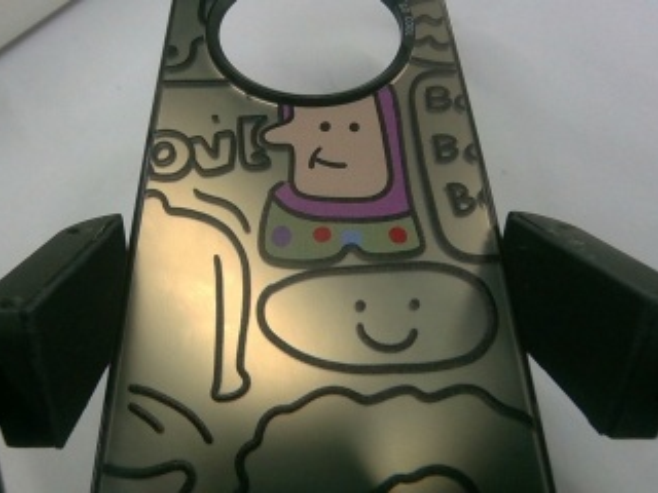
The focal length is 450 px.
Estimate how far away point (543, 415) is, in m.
0.107
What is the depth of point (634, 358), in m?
0.062
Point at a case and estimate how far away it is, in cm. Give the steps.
Pixel: (330, 309)
Opposite edges: (132, 246), (498, 246)
Span in the image = 498 − 132 = 366 px
Actual span ≈ 6.9 cm
Distance = focal length × actual span ÷ span in the image = 450 × 6.9 ÷ 366 = 8.5 cm
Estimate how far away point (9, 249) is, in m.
0.179
